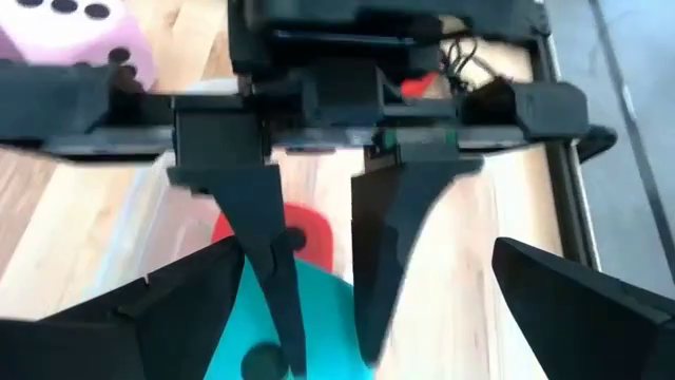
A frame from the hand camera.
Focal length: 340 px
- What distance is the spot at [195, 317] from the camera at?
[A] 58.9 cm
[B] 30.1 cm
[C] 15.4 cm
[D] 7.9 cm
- D
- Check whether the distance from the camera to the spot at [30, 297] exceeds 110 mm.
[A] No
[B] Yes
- B
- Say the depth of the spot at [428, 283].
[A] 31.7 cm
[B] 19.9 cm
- A
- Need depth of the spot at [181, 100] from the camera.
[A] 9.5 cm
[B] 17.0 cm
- A
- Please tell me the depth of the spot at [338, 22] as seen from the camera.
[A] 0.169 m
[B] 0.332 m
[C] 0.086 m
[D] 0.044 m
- C
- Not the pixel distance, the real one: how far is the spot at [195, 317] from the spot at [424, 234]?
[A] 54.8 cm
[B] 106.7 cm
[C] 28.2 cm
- C
